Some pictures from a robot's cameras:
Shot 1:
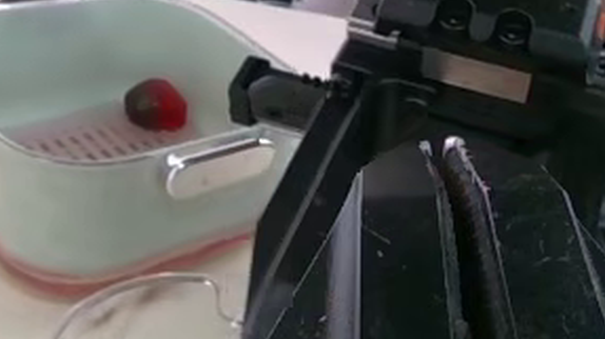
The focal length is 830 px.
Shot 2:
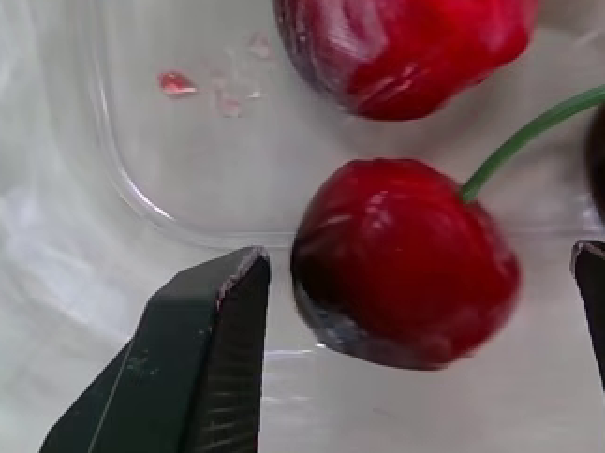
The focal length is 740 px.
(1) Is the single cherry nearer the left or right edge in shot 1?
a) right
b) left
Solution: b)
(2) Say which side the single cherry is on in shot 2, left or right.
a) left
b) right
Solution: b)
